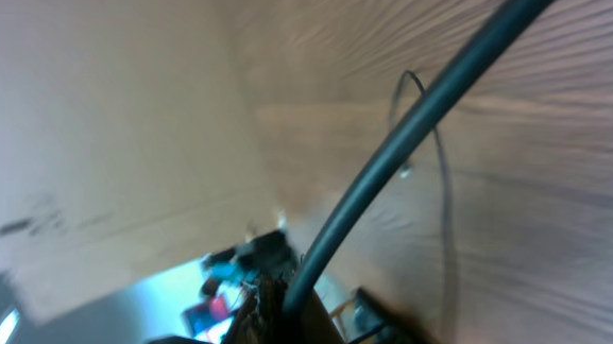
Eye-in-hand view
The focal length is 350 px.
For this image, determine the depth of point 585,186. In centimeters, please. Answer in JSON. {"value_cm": 25.8}
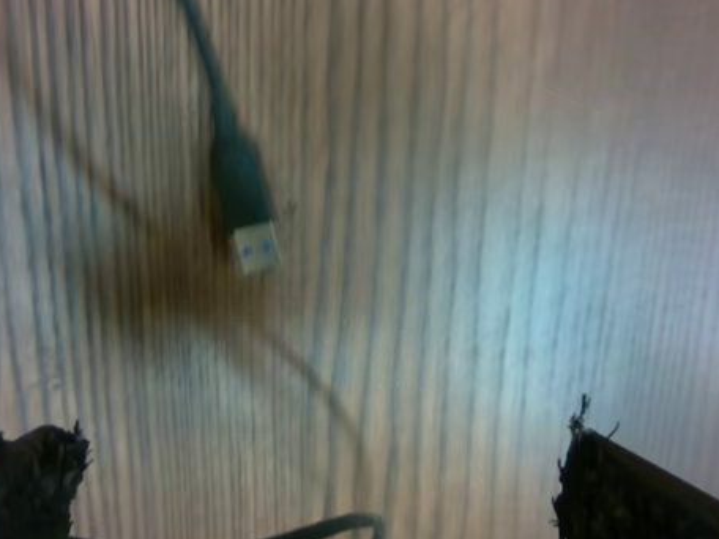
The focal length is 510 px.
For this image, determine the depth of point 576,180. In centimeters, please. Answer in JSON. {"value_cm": 17.9}
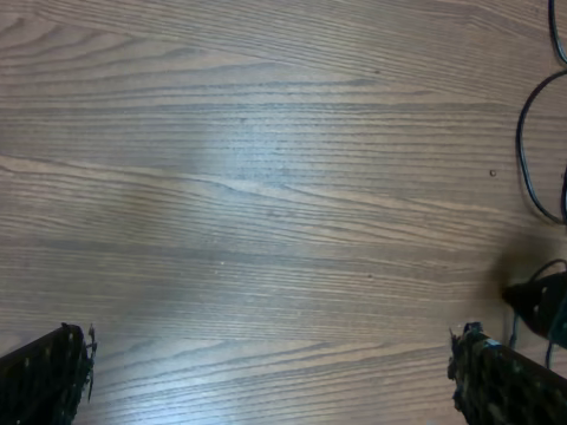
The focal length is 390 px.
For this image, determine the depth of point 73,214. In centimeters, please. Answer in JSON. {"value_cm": 34.8}
